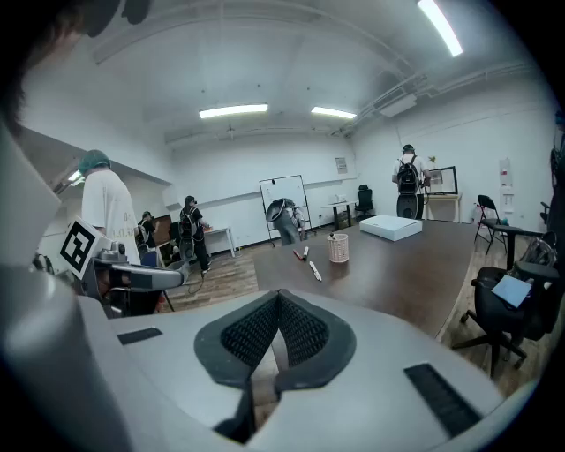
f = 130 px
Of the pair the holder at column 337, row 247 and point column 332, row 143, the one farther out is point column 332, row 143.
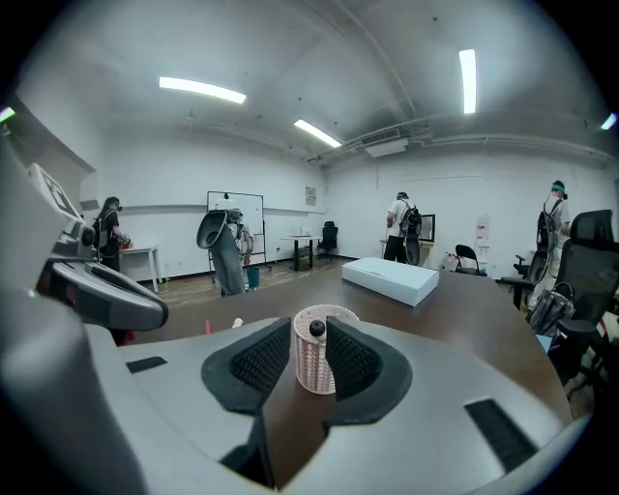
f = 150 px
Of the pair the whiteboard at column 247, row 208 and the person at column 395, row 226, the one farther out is the whiteboard.
